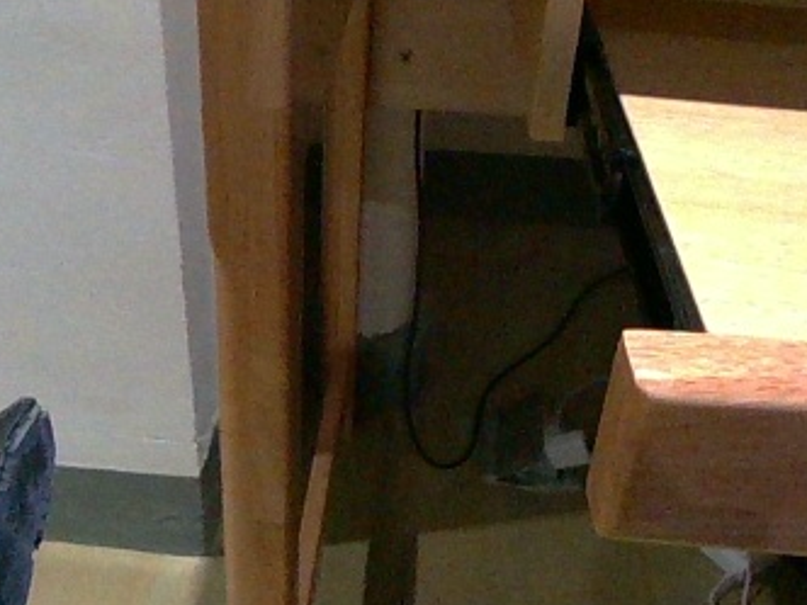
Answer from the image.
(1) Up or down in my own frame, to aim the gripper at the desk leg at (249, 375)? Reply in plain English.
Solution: To aim directly at the desk leg at (249, 375), the end effector must shift, in its own frame, down.
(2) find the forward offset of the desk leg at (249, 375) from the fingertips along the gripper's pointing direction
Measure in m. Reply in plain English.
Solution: In the gripper's forward direction, the gap from the tips to the desk leg at (249, 375) measures 0.291 meters.
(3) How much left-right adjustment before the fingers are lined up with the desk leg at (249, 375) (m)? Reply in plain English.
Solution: The left/right displacement of the desk leg at (249, 375) relative to the tool tip is 0.056 meters left.
